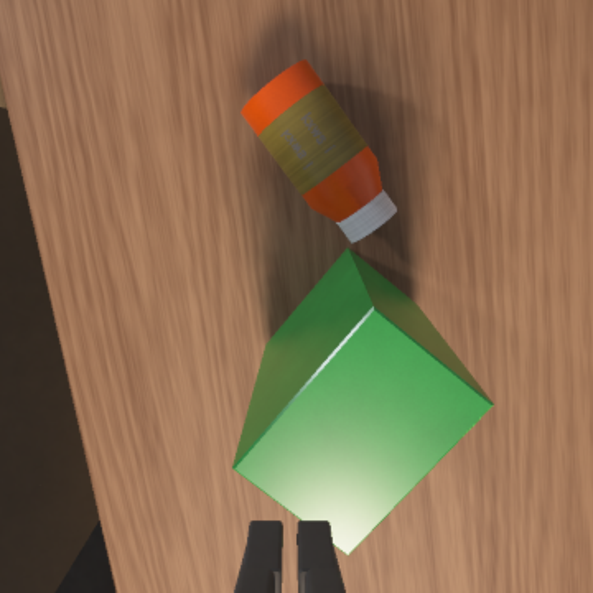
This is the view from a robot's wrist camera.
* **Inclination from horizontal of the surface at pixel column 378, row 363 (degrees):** 0°
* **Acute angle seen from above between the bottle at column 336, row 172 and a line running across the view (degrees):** 53°
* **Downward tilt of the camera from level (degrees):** 78°
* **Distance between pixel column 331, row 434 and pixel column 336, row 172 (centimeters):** 14.0 cm
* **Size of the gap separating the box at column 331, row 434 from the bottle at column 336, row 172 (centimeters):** 0.5 cm
